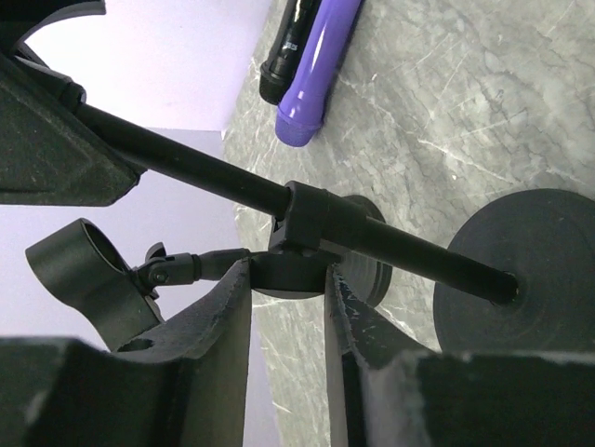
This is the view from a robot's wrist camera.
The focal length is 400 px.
What depth would a depth sensor at the camera report for point (362, 332) in centimetres? Answer: 8.4cm.
the depth at point (273, 330) in centimetres? Answer: 58.5cm.
Point (306, 237) — depth in centimetres? Answer: 14.5cm.
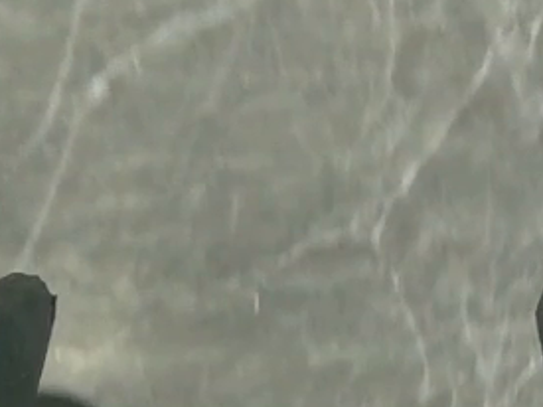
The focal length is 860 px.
What depth would a depth sensor at the camera report for point (415, 244) in centimetres? Answer: 56.2cm.
the depth at point (66, 194) in centimetres? Answer: 58.4cm.
Point (455, 259) — depth in centimetres? Answer: 55.8cm.
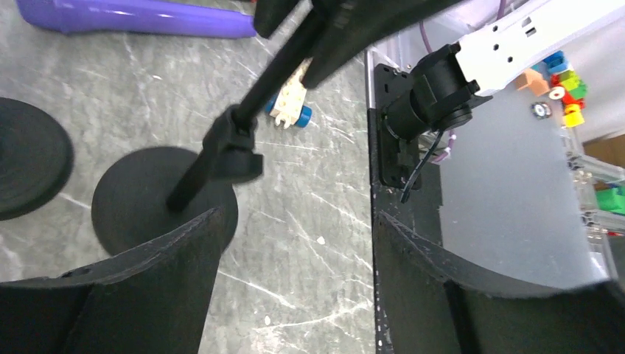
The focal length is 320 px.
What depth would a depth sensor at the camera report for point (49, 85) in centimetres? Answer: 30.8cm.
the depth at point (110, 316) in centimetres? Answer: 6.5cm.
Point (199, 95) — depth in centimetres? Answer: 37.0cm.
